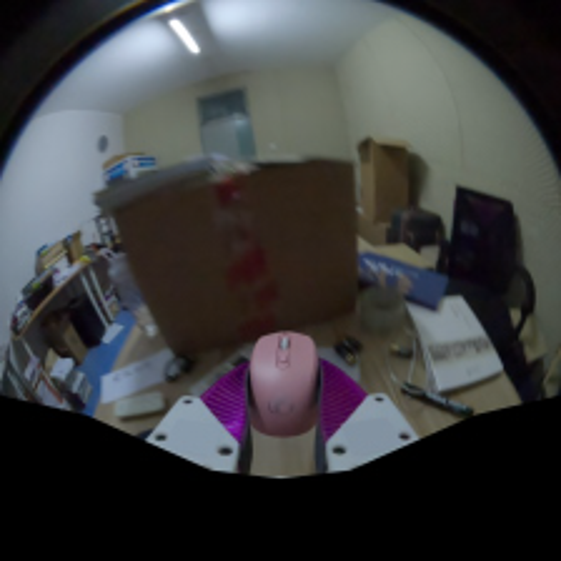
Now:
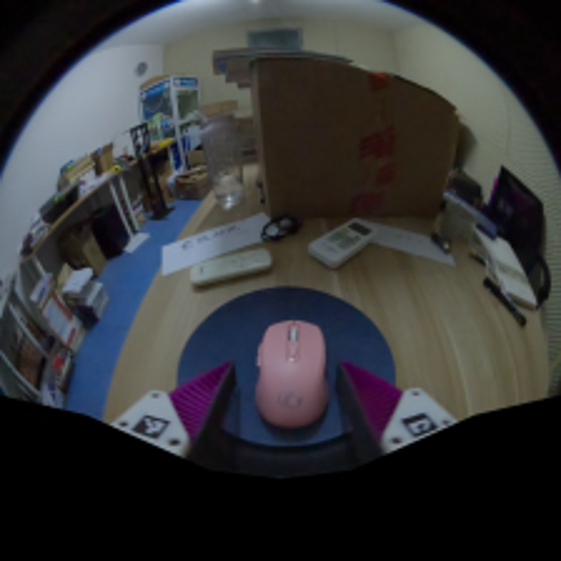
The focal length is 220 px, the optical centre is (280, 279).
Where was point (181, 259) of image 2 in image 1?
[113, 390]
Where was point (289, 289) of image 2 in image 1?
hidden
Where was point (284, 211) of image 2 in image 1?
[181, 349]
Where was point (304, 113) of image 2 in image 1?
[162, 263]
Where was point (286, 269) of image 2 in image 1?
hidden
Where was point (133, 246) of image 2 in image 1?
[110, 337]
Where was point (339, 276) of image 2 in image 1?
hidden
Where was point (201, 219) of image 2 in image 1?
[128, 349]
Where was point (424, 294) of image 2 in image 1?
hidden
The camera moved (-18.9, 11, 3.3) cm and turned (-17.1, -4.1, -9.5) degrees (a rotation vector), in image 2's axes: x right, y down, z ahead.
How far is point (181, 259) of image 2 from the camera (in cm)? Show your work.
Match in image 1: (113, 390)
Lens distortion: too large to triangulate
Depth ~ 35.1 cm
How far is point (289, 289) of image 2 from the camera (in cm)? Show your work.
Match in image 1: hidden, so can't triangulate
Depth ~ 28.3 cm
